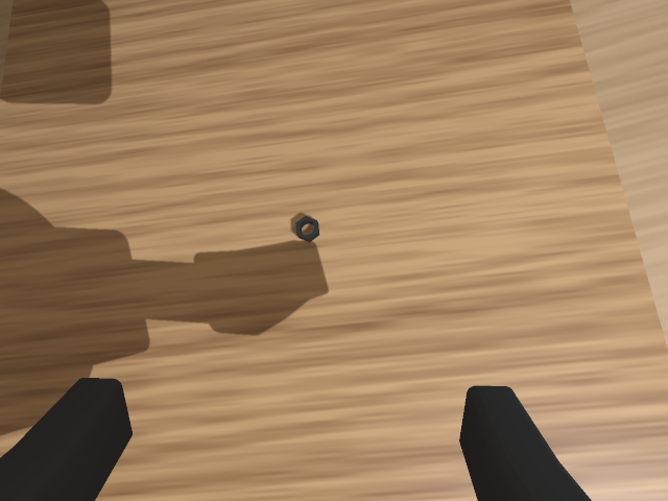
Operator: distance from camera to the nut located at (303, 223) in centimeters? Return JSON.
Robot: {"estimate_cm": 20.1}
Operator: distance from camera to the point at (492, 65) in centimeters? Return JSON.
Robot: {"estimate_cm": 21.4}
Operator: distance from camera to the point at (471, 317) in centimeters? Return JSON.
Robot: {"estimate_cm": 18.4}
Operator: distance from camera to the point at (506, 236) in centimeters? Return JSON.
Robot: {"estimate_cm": 19.2}
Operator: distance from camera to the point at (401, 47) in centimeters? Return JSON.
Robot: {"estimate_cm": 22.2}
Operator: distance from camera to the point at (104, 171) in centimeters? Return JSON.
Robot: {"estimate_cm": 22.3}
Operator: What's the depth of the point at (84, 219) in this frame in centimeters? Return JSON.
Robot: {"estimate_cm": 21.7}
